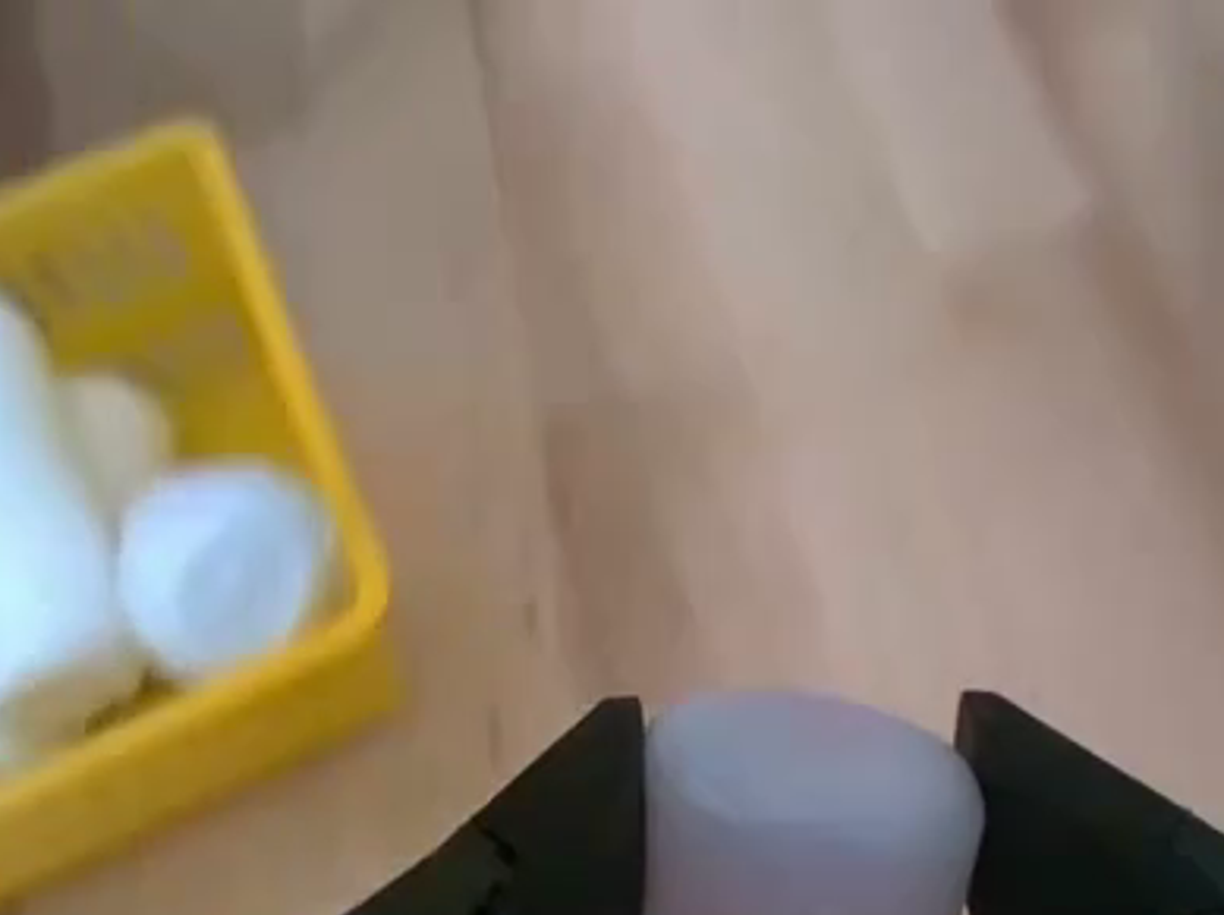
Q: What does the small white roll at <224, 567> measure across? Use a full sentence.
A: Side to side, the width of the small white roll at <224, 567> is about 31 mm.
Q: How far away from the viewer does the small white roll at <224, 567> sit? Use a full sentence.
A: Measured from the camera, the small white roll at <224, 567> is 147 mm away.
